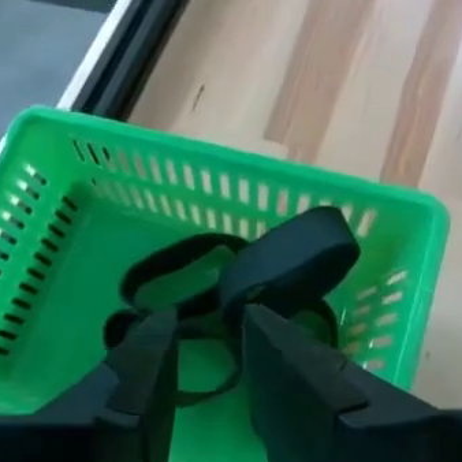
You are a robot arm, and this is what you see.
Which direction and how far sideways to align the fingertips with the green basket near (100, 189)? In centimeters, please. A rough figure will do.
left 4 cm
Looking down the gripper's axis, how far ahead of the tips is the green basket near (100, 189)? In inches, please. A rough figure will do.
4 in
